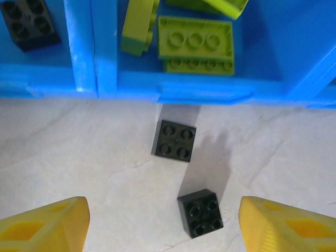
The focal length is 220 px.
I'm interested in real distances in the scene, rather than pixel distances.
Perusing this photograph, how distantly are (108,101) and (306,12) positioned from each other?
6.54 inches

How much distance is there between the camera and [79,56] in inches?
4.35

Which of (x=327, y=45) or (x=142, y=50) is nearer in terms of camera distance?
(x=327, y=45)

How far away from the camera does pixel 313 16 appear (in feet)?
0.499

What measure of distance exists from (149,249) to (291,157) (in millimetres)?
171

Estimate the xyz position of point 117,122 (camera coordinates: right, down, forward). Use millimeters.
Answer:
(-44, -3, 196)

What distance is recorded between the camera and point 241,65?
0.734 feet

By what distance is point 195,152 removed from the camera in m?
0.212

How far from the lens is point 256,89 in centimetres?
16.5

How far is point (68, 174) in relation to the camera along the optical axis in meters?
0.183

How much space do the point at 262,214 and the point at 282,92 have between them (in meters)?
0.124

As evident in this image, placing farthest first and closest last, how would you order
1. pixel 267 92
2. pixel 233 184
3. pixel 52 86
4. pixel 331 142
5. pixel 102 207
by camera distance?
pixel 331 142 > pixel 233 184 > pixel 102 207 > pixel 267 92 > pixel 52 86

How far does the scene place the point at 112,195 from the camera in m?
0.191

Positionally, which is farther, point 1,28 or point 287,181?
point 287,181

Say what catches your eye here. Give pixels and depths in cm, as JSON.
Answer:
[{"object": "black brick", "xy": [28, 22], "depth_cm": 16.5}, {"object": "table", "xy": [69, 153], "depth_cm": 18.4}, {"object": "blue tray", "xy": [126, 85], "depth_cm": 14.0}]

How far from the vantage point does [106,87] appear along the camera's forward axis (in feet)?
0.430

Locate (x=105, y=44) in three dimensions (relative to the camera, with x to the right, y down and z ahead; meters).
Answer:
(-0.031, -0.040, 0.108)

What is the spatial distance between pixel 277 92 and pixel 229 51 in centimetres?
5.3
